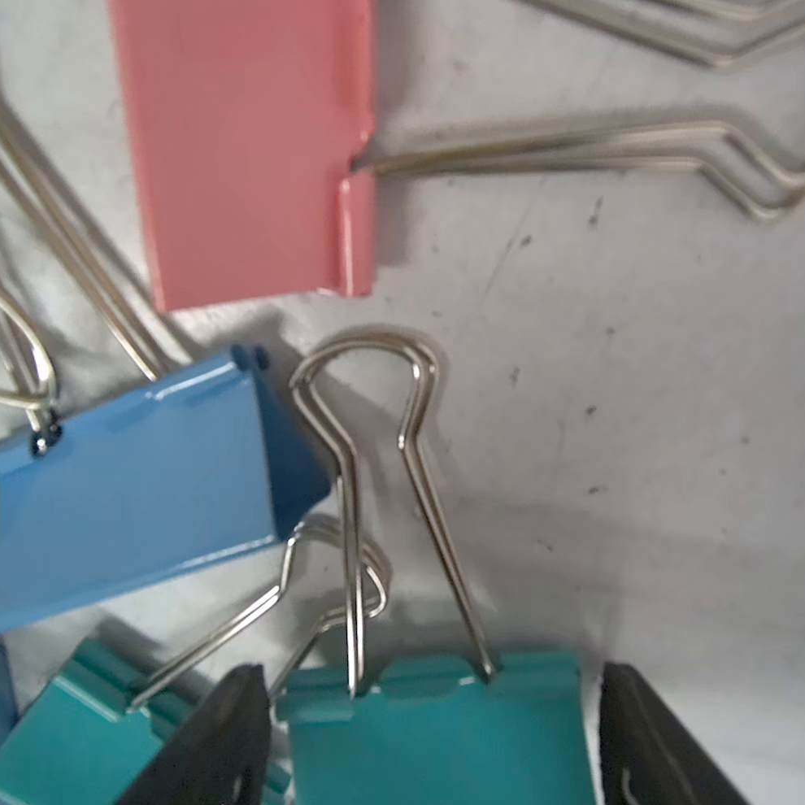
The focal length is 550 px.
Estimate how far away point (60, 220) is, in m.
0.073
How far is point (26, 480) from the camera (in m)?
0.083
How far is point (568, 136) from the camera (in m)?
0.063
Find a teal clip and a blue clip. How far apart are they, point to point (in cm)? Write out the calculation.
Teal clip: at (450, 754), depth ~ 8.9 cm
Blue clip: at (184, 476), depth ~ 7.5 cm
Offset in the image plane ~ 5.8 cm
Depth offset = 8.9 - 7.5 = 1.4 cm
Total distance = sqrt(offset in the image plane**2 + depth offset**2) = sqrt(5.8**2 + 1.4**2) = 6.0 cm
